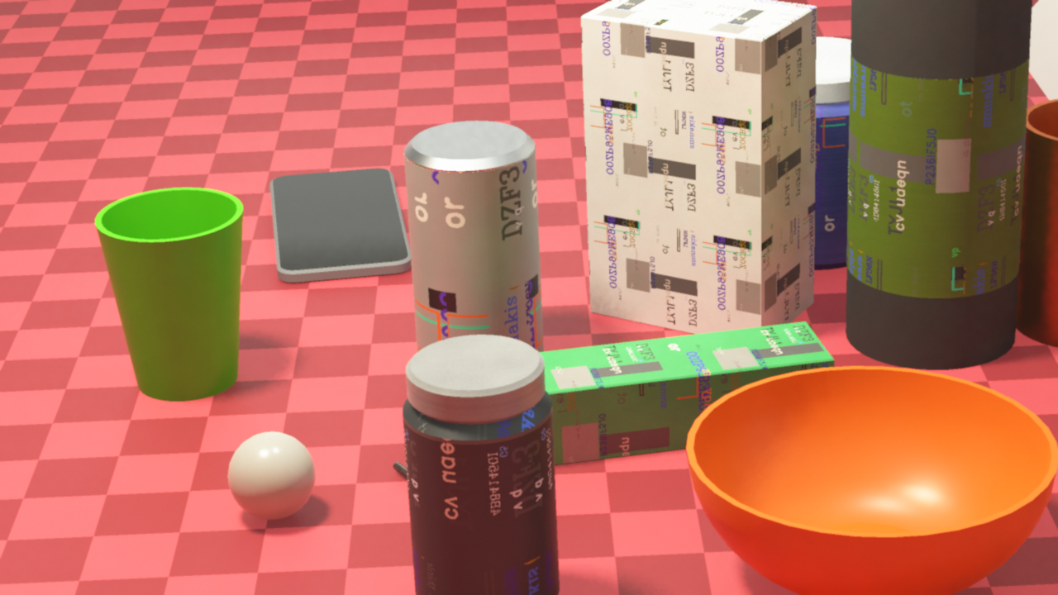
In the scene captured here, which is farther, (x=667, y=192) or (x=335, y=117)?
(x=335, y=117)

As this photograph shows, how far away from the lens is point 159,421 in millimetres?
1125

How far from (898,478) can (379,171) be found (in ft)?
1.679

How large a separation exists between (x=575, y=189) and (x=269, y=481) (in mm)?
445

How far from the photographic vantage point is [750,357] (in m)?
1.074

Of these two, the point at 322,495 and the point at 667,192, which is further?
the point at 667,192

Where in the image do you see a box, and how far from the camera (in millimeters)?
[700,161], 1151 millimeters

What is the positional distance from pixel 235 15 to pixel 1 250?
48.8cm

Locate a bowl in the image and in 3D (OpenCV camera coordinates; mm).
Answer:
[871, 479], at (154, 82, 1010)

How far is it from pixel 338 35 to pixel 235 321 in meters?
0.612

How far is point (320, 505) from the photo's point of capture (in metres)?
1.038

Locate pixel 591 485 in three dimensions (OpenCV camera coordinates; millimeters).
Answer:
(29, 88, 1045)

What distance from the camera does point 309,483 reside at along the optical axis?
3.335 ft

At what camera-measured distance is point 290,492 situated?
100.8 centimetres

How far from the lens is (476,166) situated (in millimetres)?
1099

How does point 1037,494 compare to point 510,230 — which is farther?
point 510,230

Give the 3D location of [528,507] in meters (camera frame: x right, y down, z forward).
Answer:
(0.000, 0.085, 0.909)

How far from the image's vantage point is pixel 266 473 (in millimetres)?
1005

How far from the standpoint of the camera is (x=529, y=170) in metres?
1.118
